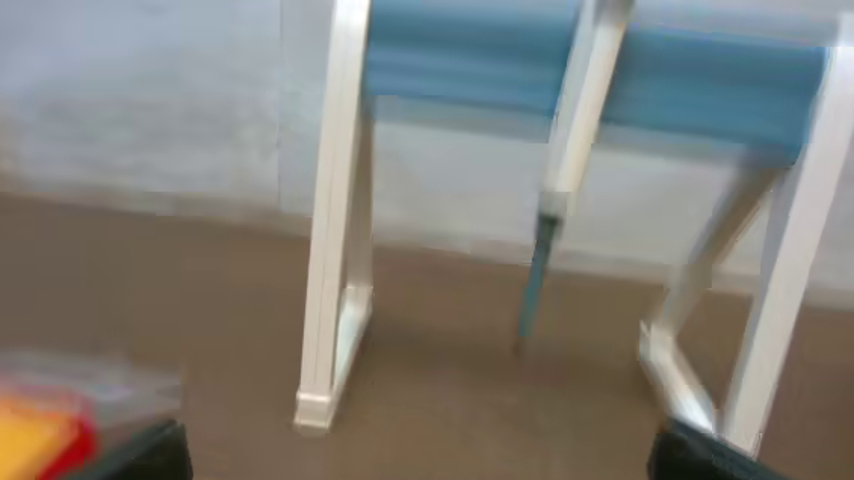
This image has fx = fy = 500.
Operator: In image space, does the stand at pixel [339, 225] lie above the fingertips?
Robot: yes
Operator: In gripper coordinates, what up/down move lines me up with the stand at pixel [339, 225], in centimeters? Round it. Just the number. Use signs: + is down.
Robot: 4
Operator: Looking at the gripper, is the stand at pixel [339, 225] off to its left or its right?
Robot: left
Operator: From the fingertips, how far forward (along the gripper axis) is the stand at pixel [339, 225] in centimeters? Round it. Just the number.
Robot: 21
